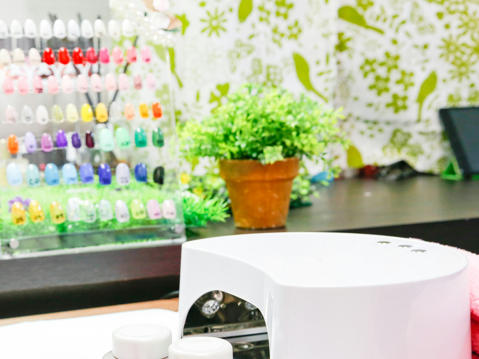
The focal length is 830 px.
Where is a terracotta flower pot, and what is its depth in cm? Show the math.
Pixel: (259, 191)
Edges: (236, 159), (283, 224)
Apparent size = sqrt((283 - 236)^2 + (224 - 159)^2) = 80 px
Physical size ≈ 9.4 cm
Distance from the camera = focal length * physical size / apparent size = 830 * 9.4 / 80 = 97.5 cm
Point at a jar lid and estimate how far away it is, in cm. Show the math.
Pixel: (201, 357)
Edges: (169, 358), (232, 356)
Apparent size = sqrt((232 - 169)^2 + (358 - 356)^2) = 63 px
Physical size ≈ 3.7 cm
Distance from the camera = focal length * physical size / apparent size = 830 * 3.7 / 63 = 48.7 cm
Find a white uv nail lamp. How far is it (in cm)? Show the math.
Pixel: (344, 316)
Edges: (181, 269), (471, 355)
Apparent size = sqrt((471 - 181)^2 + (355 - 269)^2) = 302 px
Physical size ≈ 18.2 cm
Distance from the camera = focal length * physical size / apparent size = 830 * 18.2 / 302 = 50.0 cm
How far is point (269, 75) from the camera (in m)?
1.380
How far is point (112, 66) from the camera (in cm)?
91.2
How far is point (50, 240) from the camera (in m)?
0.908
